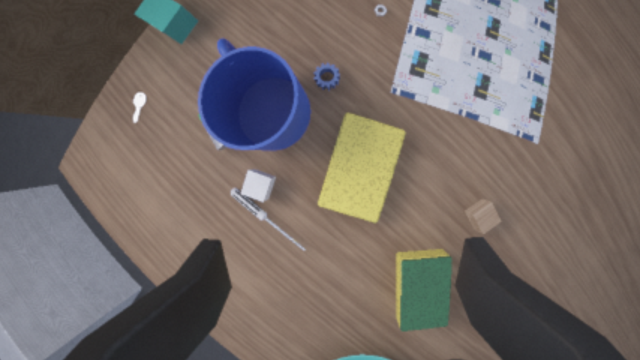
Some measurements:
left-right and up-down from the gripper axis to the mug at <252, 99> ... 10.8cm left; 2.1cm up.
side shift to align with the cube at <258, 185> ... 9.5cm left.
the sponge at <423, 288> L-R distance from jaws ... 9.2cm right.
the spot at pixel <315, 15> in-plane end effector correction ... 3.5cm left; 12.0cm up.
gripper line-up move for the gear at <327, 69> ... 1.9cm left; 5.3cm up.
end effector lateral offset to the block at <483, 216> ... 16.4cm right.
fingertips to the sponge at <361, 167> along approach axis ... 23.9cm.
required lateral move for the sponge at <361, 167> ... Right.
